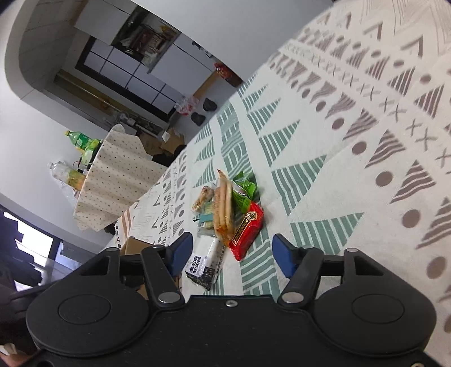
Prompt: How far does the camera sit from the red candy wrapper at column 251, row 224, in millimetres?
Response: The z-distance from the camera to the red candy wrapper at column 251, row 224 is 241 millimetres.

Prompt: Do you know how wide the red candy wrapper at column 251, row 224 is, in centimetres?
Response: The real width of the red candy wrapper at column 251, row 224 is roughly 2.4 centimetres.

